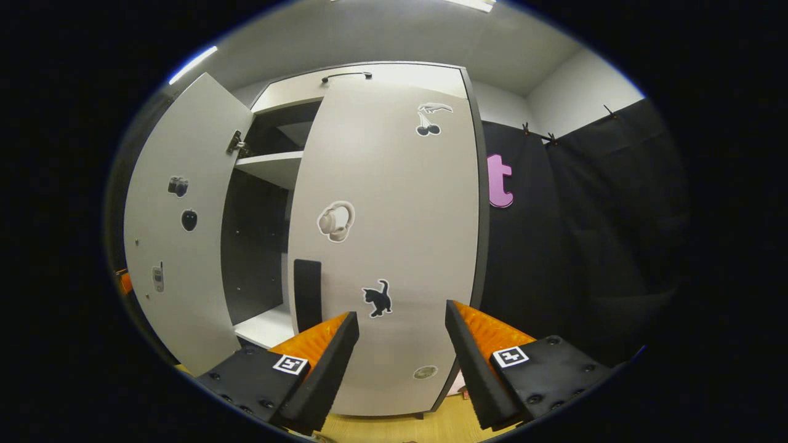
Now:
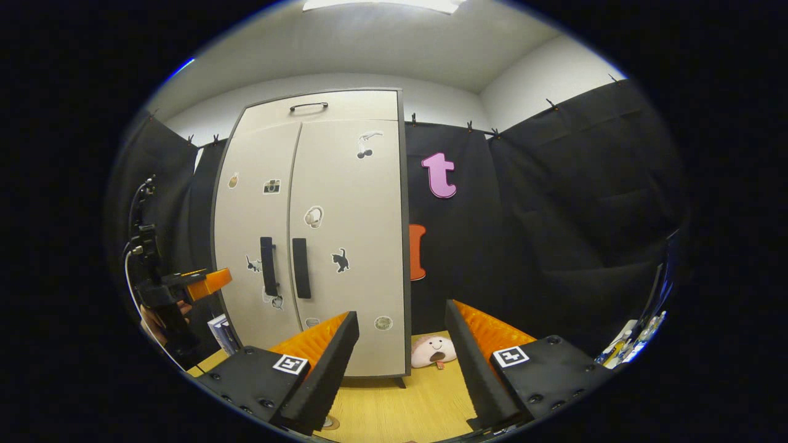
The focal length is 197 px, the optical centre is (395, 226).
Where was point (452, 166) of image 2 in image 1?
[509, 171]
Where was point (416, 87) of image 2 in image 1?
hidden
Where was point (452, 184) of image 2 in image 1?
[509, 192]
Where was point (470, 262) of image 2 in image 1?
[520, 284]
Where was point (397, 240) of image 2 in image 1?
[470, 266]
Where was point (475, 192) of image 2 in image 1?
[532, 203]
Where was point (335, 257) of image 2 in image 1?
[370, 285]
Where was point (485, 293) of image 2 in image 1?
[528, 320]
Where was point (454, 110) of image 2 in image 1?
[502, 111]
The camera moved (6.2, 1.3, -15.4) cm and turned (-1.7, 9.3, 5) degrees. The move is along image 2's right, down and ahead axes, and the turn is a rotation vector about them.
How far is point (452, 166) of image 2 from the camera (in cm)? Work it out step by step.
In image 1: (509, 171)
Lens distortion: too large to triangulate
Depth ≈ 97.8 cm
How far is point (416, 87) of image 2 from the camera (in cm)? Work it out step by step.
In image 1: hidden, so can't triangulate
Depth ≈ 139.1 cm
